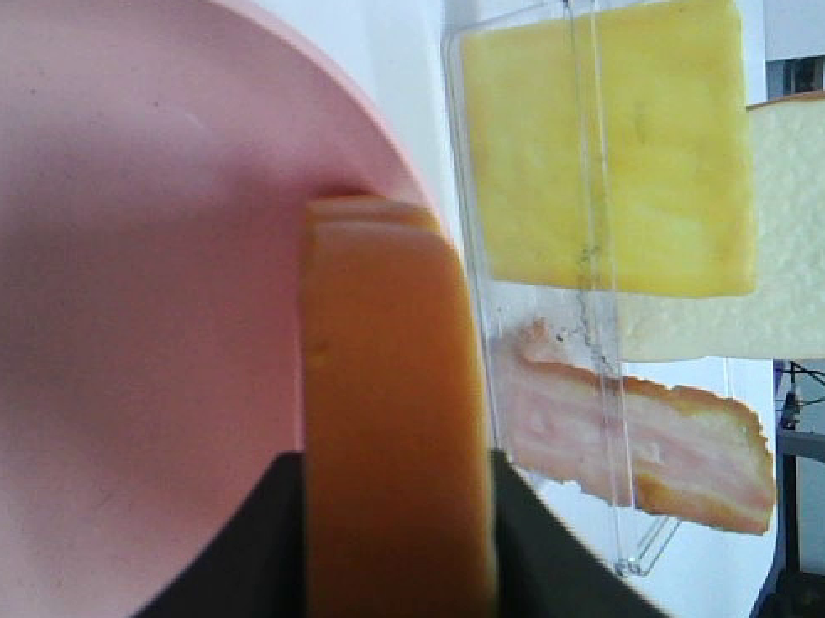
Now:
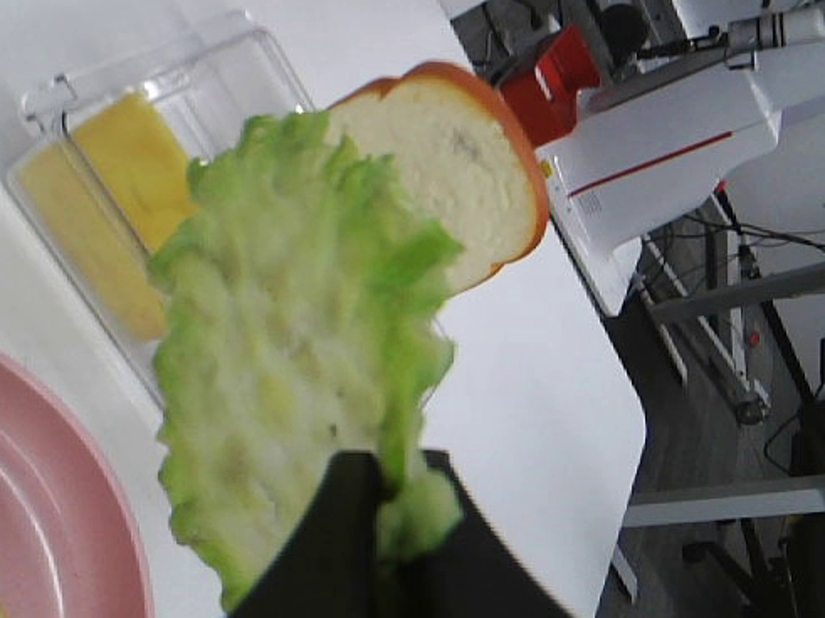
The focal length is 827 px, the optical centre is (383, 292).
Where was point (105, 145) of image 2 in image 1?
[634, 44]
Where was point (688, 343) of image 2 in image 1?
hidden
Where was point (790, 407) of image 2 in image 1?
[776, 567]
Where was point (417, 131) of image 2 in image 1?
out of view
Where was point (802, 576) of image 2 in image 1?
out of view
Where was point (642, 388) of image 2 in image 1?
hidden
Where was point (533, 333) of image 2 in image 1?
hidden
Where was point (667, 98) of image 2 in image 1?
hidden
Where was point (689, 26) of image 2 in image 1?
out of view
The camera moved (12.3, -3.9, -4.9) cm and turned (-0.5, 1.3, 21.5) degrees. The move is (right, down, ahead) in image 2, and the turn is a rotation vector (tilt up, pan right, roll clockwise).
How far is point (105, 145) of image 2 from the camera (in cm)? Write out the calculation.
Same point in image 1: (634, 44)
Lens distortion: small
With the camera's turn undone = (634, 44) rotated by (0.5, -1.3, -21.5) degrees = (506, -34)
Parallax in x = 506 - 105 = 401 px
Pixels from centre = 506 - 383 = 123 px
Depth = (focal length * move right - pixels from centre * move ahead) / parallax = (827 * 12.3 - 123 * (-4.9)) / 401 = (10172.1 - (-602.7)) / 401 = 10774.8 / 401 = 26.9 cm
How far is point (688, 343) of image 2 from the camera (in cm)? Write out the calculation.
Same point in image 1: hidden, so can't triangulate
Estimated depth ~ 314.5 cm
